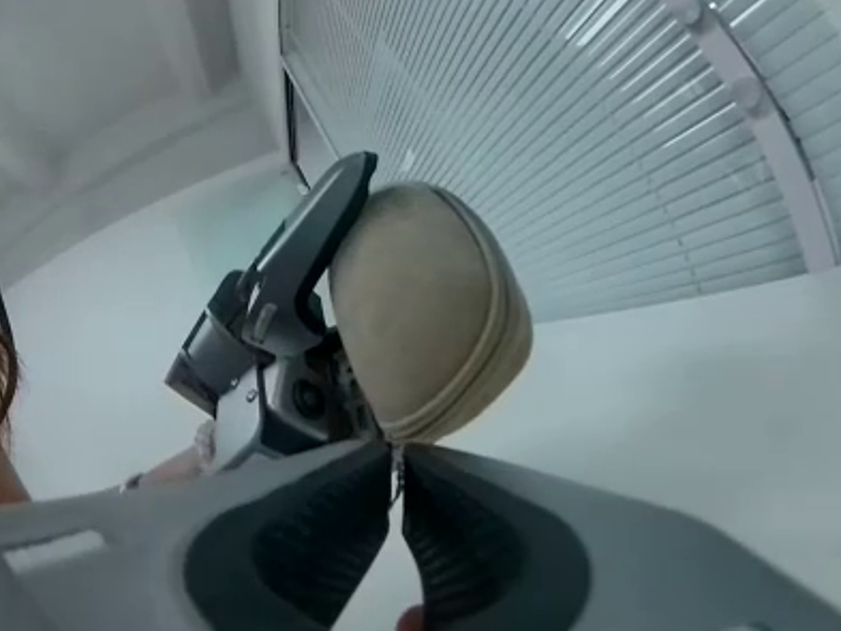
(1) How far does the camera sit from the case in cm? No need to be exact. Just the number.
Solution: 11
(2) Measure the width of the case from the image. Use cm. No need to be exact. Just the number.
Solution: 7
